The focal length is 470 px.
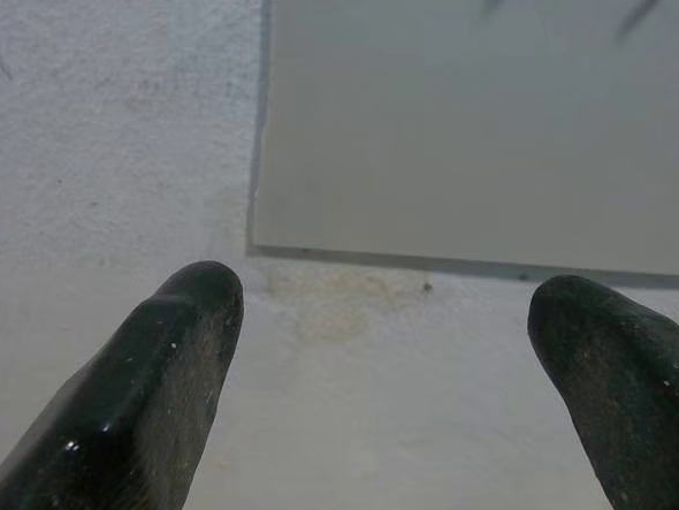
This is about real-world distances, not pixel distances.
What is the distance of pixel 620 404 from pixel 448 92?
0.16m

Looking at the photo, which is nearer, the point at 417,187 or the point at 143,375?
the point at 143,375

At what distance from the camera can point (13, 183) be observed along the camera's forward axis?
0.20 meters

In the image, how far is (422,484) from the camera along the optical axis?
0.994 ft

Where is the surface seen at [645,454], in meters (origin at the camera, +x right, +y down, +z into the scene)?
(0.044, 0.029, 0.066)

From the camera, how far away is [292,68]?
7.49 inches

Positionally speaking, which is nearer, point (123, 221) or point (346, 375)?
point (123, 221)

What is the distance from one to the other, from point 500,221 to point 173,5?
170mm

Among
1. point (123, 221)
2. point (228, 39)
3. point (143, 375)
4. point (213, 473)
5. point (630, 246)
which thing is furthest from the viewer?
point (213, 473)

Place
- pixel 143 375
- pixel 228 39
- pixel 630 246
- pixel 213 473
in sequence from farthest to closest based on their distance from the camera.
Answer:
1. pixel 213 473
2. pixel 630 246
3. pixel 228 39
4. pixel 143 375

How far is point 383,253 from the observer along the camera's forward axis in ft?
0.76

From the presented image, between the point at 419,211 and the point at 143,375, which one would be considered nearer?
the point at 143,375

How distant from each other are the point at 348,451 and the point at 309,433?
2.9 centimetres

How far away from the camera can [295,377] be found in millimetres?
257

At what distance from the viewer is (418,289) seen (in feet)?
0.80

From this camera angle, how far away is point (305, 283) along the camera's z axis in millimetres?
233

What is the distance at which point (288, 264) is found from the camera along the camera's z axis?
228 millimetres

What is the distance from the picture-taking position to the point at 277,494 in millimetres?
292

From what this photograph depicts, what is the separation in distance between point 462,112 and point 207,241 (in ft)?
0.42

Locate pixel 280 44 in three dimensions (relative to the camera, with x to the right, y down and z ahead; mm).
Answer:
(-24, -84, 186)

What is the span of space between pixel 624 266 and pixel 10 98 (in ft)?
0.97

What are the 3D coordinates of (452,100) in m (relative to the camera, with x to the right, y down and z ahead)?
(0.049, -0.067, 0.201)

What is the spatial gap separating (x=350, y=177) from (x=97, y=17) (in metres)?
0.12
